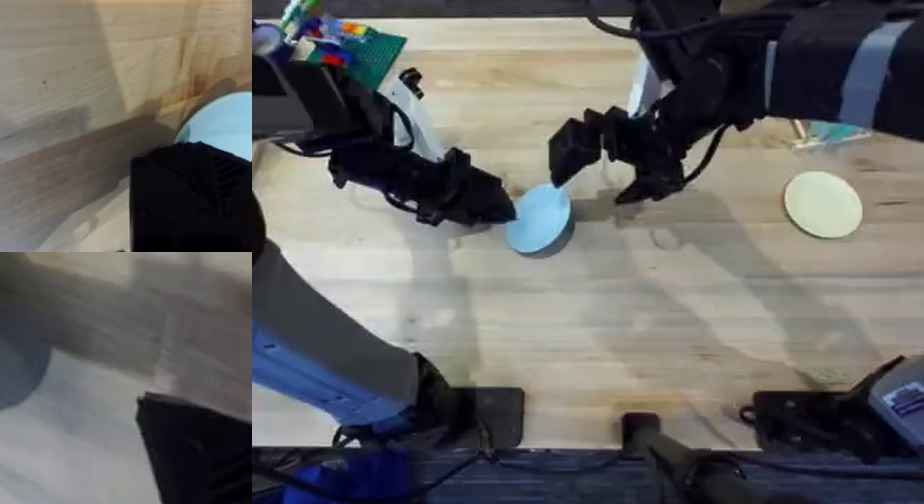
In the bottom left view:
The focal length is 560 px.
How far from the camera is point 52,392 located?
10.96 inches

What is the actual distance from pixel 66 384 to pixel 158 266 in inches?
3.12

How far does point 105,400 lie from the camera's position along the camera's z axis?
0.27 m

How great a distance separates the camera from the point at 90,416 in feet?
0.90

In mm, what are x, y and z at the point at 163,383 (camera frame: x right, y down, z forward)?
(15, 2, 249)

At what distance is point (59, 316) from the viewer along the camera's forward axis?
25.4 cm

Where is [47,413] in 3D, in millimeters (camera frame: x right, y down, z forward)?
(-40, 18, 286)

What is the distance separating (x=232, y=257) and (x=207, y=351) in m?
0.04

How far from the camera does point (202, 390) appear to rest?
0.24 metres

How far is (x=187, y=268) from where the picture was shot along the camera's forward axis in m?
0.22

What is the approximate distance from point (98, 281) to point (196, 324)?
44mm

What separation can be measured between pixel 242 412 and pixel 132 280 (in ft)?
0.23

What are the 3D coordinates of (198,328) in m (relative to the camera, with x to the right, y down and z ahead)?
(0.027, -0.020, 0.230)

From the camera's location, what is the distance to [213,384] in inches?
9.40

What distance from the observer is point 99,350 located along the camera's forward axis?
254 mm

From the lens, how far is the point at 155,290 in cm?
22.9
